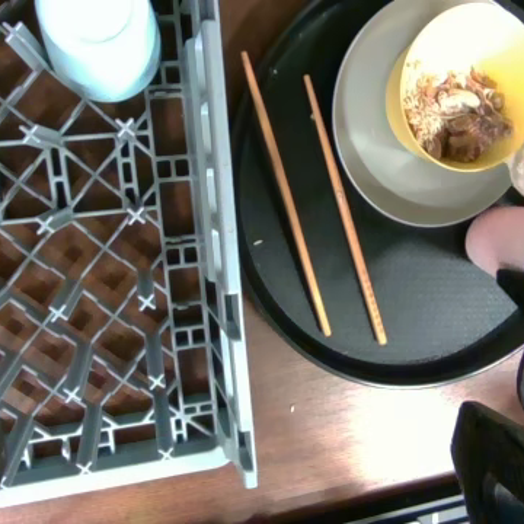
Would shifting the gripper slightly rightward, as seen by the camera, bring it nearer to the pink cup? yes
If the camera turned away from the pink cup by mistake, from which edge of the view would the pink cup leave, left or right? right
